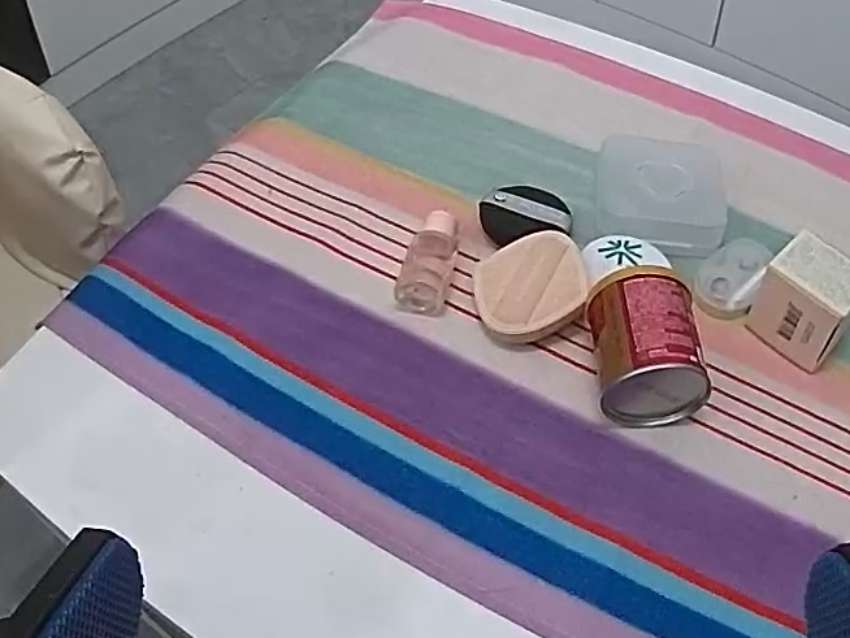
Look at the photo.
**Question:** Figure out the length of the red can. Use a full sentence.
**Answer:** A ruler laid along the red can would read about 81 mm.

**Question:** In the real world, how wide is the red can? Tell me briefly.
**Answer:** The red can is roughly 50 mm across.

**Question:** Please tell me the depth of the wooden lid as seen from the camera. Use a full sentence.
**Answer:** The wooden lid appears at a camera distance of 432 mm.

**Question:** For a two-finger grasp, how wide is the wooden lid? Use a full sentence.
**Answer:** A gripper closing on the wooden lid needs an opening of about 62 mm.

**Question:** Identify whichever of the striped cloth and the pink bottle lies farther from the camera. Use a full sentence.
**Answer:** Given the striped cloth and the pink bottle, the farther one from the lens is the pink bottle.

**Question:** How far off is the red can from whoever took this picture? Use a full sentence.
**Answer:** Looking through the camera, the red can is about 380 mm away.

